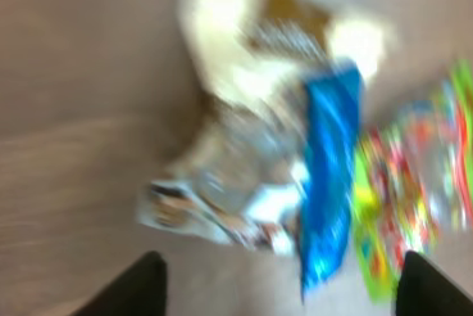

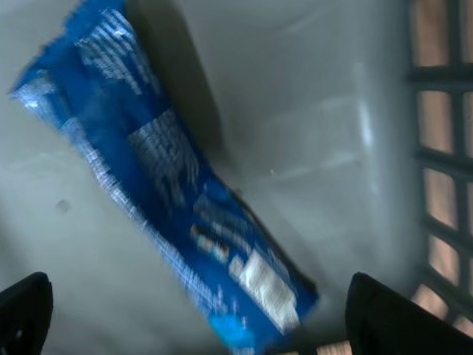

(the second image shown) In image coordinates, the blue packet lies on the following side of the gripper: left.
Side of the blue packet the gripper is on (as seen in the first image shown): left
